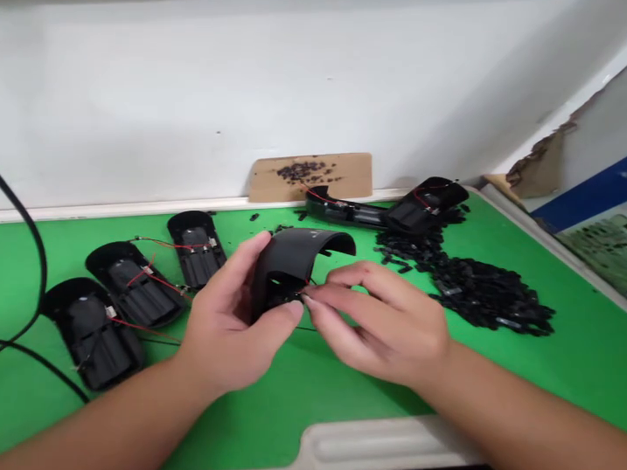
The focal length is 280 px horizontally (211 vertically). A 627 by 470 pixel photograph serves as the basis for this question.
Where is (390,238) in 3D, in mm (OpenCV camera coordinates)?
(99, 4, 424)

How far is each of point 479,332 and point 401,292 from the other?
19.2 cm

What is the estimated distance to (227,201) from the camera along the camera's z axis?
426 millimetres

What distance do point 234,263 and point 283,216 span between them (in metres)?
0.242

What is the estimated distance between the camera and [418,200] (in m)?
0.449

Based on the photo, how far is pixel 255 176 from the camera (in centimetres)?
39.4

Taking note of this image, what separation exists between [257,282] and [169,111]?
0.275 m

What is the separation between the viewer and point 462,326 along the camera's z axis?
13.97 inches

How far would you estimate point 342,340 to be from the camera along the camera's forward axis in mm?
215

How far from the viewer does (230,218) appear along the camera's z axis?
40.4 centimetres

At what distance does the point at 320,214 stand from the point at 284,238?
0.747 ft

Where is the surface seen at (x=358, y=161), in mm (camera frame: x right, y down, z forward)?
(63, -139, 424)

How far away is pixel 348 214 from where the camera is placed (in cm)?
44.1

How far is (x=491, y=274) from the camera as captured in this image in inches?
15.77

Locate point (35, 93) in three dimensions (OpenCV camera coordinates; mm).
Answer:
(-284, -195, 212)

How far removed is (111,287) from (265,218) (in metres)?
0.232

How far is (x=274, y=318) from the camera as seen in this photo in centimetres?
19.5
